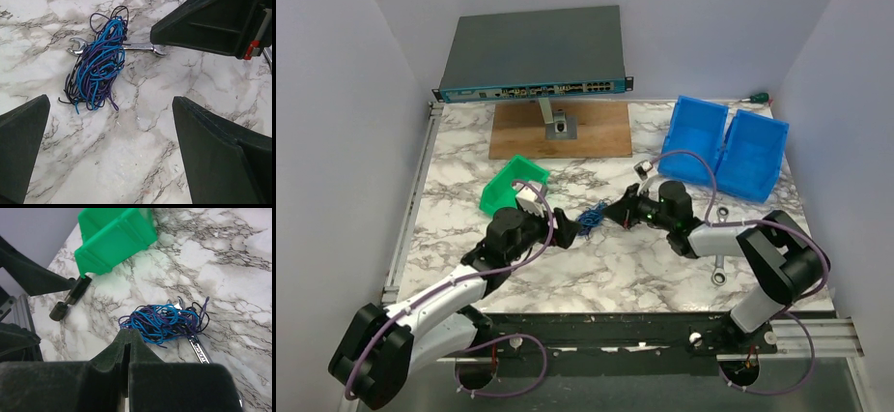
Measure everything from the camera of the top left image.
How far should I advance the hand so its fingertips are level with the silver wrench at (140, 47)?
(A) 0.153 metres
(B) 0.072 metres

A

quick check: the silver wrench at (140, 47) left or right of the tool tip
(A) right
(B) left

A

